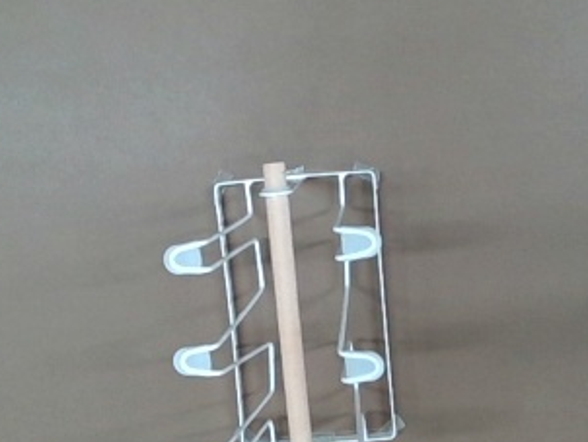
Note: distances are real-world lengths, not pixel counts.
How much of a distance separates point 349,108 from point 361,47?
0.049 meters

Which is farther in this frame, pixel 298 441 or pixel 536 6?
pixel 536 6

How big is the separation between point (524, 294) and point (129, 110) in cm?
36.3

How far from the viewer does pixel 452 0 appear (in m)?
0.606

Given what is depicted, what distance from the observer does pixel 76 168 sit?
0.643 metres

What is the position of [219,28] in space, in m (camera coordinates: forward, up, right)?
(0.623, 0.156, -0.060)

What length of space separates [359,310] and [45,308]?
27.1 centimetres

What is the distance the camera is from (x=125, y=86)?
0.633 meters

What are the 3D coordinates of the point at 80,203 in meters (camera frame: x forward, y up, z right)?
(0.646, 0.014, -0.180)

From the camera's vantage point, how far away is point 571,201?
0.613m

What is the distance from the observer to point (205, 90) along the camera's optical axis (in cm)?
62.9

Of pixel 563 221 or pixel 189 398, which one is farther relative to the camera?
pixel 189 398

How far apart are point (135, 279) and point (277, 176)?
0.800ft

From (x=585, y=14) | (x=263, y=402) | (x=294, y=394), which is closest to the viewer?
(x=294, y=394)

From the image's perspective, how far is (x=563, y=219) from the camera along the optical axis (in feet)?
2.017

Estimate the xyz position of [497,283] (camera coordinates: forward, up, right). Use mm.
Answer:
(624, -52, 170)

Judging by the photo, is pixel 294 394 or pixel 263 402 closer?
pixel 294 394

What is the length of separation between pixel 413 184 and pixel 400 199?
1.7cm

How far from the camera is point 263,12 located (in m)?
0.619

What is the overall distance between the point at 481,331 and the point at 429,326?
0.045m

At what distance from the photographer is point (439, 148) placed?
618 mm

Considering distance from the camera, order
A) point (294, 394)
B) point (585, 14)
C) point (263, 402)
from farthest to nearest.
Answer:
1. point (263, 402)
2. point (585, 14)
3. point (294, 394)

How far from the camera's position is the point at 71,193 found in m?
0.645
